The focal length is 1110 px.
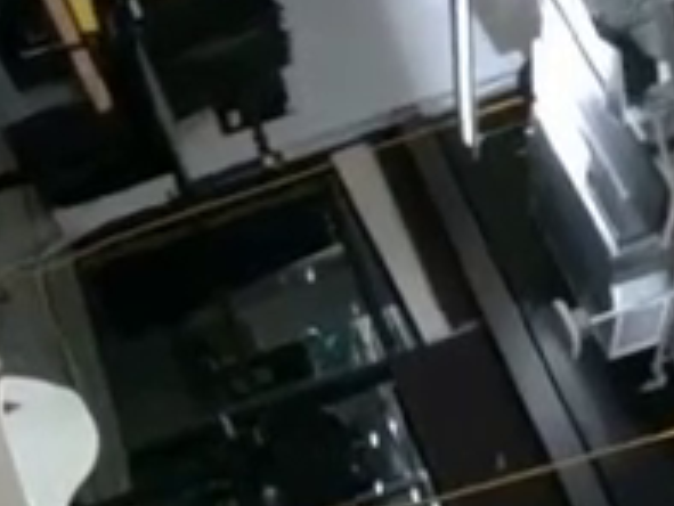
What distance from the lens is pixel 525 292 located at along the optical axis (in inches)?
216.22

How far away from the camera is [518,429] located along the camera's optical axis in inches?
205.77

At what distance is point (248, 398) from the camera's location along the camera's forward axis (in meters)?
5.237

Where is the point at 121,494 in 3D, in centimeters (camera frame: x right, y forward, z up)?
(-98.0, 510.7, -111.3)

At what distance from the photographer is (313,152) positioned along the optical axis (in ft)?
18.752

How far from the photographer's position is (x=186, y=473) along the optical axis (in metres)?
5.082

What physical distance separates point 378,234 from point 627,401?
149.4 centimetres

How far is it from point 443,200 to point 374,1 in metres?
1.071

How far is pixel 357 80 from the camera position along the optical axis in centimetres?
548.3

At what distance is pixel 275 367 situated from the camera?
207.95 inches

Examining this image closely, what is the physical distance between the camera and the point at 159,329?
5428 millimetres

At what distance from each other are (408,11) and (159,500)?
2526mm

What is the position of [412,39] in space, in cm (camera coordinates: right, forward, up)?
(37.3, 541.1, 100.0)

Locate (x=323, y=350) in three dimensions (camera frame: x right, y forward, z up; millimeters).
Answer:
(-54, 5316, -473)

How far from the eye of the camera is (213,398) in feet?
17.189

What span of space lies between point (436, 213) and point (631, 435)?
148.9cm
